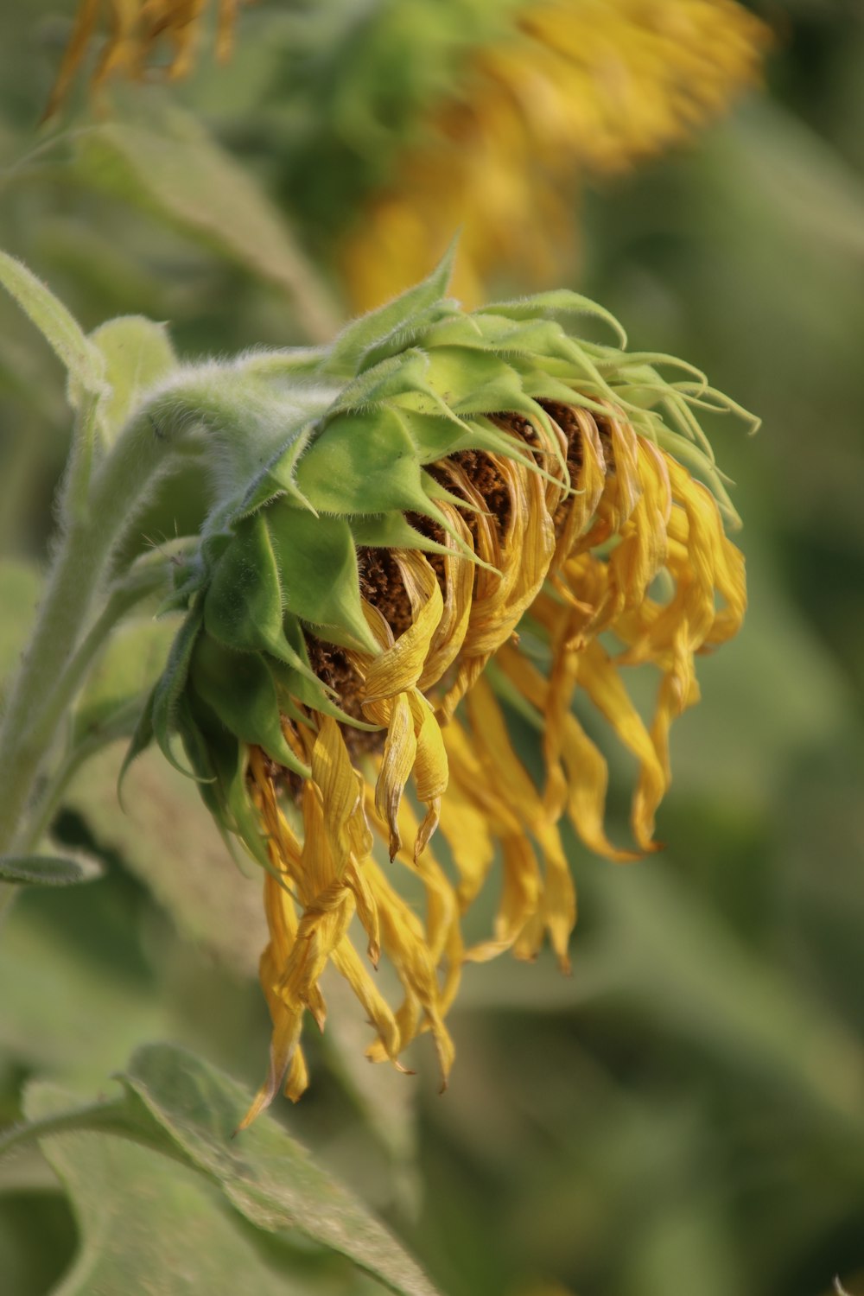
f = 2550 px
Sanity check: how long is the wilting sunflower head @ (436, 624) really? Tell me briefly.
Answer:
About 140 mm.
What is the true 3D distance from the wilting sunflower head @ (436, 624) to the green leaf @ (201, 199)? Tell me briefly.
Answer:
Around 202 mm.
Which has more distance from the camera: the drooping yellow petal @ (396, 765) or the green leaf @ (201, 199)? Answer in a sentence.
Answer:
The more distant is the green leaf.
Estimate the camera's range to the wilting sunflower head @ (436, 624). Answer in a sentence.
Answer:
The depth is 412 mm.
